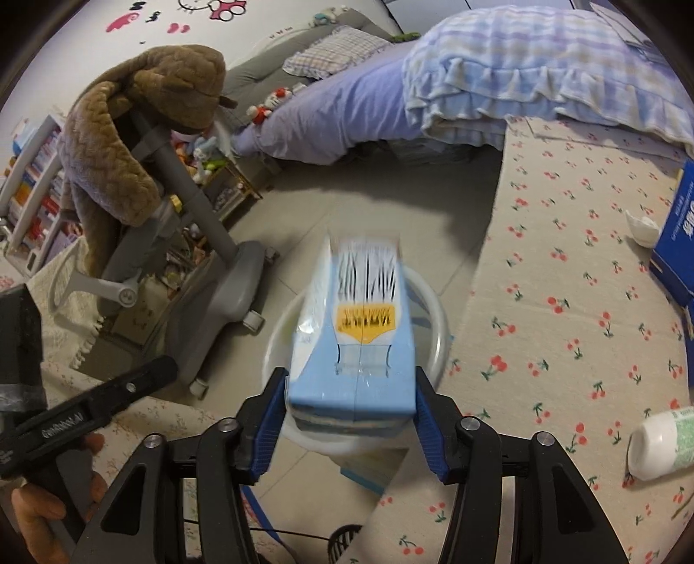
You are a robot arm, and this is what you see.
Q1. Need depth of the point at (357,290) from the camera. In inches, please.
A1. 4.8 in

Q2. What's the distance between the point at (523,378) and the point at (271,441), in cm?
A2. 14.7 cm

